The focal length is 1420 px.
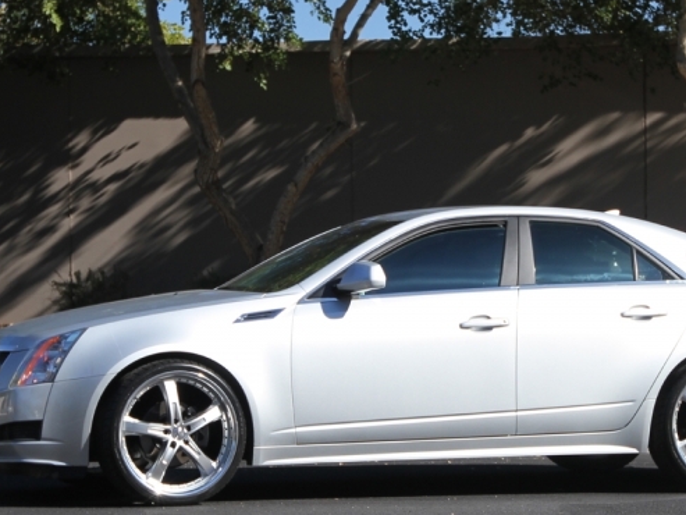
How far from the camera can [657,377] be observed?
7.71 meters

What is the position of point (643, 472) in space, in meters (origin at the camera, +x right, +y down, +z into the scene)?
(1.92, 1.37, 9.00)

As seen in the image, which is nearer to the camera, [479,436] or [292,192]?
[479,436]

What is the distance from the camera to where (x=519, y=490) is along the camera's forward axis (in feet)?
26.9

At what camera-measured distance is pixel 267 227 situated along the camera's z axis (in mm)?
17150

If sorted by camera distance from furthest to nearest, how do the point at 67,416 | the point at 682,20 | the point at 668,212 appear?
the point at 668,212 → the point at 682,20 → the point at 67,416

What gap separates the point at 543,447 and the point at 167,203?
1060 centimetres

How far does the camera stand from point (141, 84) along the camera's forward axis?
17.5 metres

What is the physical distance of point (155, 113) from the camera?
57.5 ft

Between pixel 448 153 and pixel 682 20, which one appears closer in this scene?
pixel 682 20

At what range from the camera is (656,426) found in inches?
305

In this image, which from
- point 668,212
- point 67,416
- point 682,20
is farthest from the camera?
point 668,212

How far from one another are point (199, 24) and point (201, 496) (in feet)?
27.7

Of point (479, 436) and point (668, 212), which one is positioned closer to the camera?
point (479, 436)

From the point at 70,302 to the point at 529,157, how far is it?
574cm

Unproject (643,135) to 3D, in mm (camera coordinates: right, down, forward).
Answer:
(3590, -1455, 16853)

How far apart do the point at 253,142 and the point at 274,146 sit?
0.26 meters

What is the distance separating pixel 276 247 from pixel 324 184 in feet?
5.81

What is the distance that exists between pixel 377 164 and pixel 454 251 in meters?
9.49

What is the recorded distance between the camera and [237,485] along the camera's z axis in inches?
330

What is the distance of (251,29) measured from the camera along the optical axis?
51.3ft

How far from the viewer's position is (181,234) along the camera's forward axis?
57.6 feet

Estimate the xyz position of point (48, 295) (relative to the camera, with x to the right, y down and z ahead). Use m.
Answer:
(-3.63, 0.47, 17.68)
